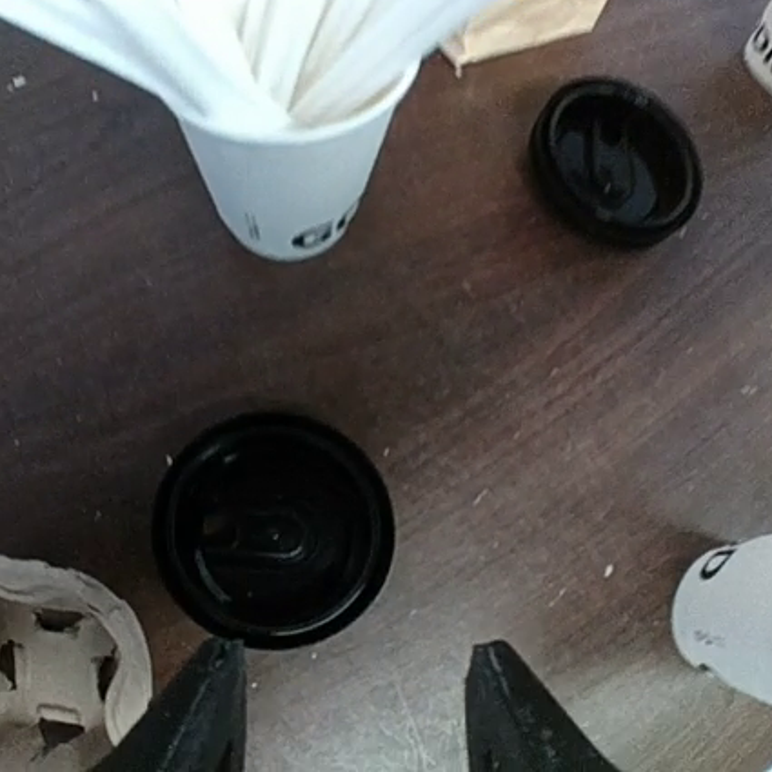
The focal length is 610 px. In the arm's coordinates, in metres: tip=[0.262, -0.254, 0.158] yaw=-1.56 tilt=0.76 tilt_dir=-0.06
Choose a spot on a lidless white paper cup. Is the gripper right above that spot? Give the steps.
Lidless white paper cup: at (287, 189)
Spot straight below the gripper: (333, 608)
Gap right in the picture ≈ -0.020 m
Gap up in the picture ≈ 0.136 m
Picture right, in the arm's axes = (cos(yaw), sin(yaw)) = (cos(-1.56), sin(-1.56)) = (0.011, -1.000)
Picture up, in the arm's axes = (-sin(yaw), cos(yaw)) = (1.000, 0.011)
Move = gap right × picture right + gap up × picture up = -0.020 × (0.011, -1.000) + 0.136 × (1.000, 0.011) = (0.136, 0.021) m
New position = tip + move = (0.262, -0.254) + (0.136, 0.021) = (0.398, -0.233) m
Distance to move = √(0.136² + 0.021²) = 0.138 m
Lined up (within 0.02 m)? 0.138 ≥ 0.02, so no
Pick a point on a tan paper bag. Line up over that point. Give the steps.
Tan paper bag: at (558, 4)
Spot straight below the gripper: (333, 608)
Gap right in the picture ≈ 0.116 m
Gap up in the picture ≈ 0.296 m
Picture right, in the arm's axes = (cos(yaw), sin(yaw)) = (cos(-1.56), sin(-1.56)) = (0.011, -1.000)
Picture up, in the arm's axes = (-sin(yaw), cos(yaw)) = (1.000, 0.011)
Move = gap right × picture right + gap up × picture up = 0.116 × (0.011, -1.000) + 0.296 × (1.000, 0.011) = (0.297, -0.113) m
New position = tip + move = (0.262, -0.254) + (0.297, -0.113) = (0.559, -0.367) m
Distance to move = √(0.297² + (-0.113)²) = 0.318 m
Already lined up (within 0.02 m)? 0.318 ≥ 0.02, so no
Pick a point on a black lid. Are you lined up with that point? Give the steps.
Black lid: at (271, 518)
Spot straight below the gripper: (333, 608)
Gap right in the picture ≈ -0.025 m
Gap up in the picture ≈ 0.033 m
Picture right, in the arm's axes = (cos(yaw), sin(yaw)) = (cos(-1.56), sin(-1.56)) = (0.011, -1.000)
Picture up, in the arm's axes = (-sin(yaw), cos(yaw)) = (1.000, 0.011)
Move = gap right × picture right + gap up × picture up = -0.025 × (0.011, -1.000) + 0.033 × (1.000, 0.011) = (0.033, 0.025) m
New position = tip + move = (0.262, -0.254) + (0.033, 0.025) = (0.295, -0.229) m
Distance to move = √(0.033² + 0.025²) = 0.041 m
Lined up (within 0.02 m)? 0.041 ≥ 0.02, so no
